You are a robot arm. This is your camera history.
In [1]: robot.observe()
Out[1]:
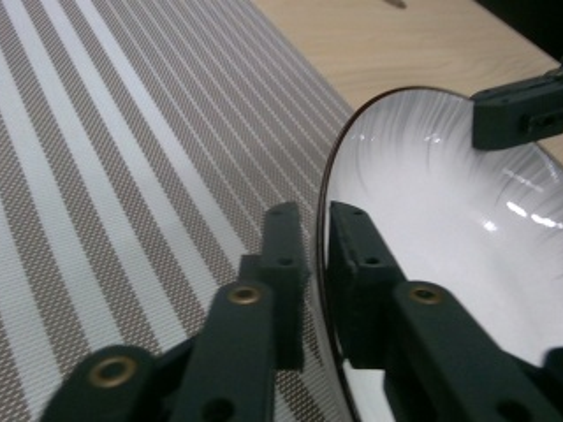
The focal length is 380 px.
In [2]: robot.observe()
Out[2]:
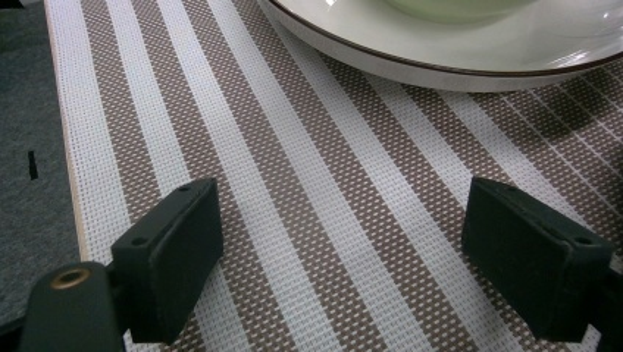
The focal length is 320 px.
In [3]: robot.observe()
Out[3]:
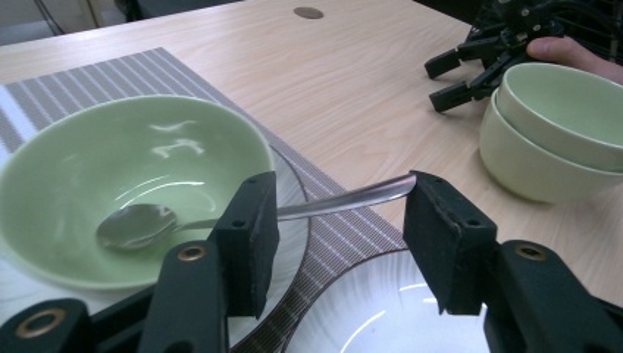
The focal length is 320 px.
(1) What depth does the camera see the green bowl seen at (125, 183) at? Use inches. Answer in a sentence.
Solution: Its depth is about 7.8in.
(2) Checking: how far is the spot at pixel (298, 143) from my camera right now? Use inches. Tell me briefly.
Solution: 11.6in from the camera.
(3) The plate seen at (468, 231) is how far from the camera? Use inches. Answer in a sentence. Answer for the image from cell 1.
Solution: It's roughly 7.5in from the lens.
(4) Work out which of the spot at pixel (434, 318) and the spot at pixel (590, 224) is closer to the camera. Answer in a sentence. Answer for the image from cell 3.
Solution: It's the spot at pixel (434, 318).
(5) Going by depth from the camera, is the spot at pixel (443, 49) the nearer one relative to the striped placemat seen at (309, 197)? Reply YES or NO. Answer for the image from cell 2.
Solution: NO
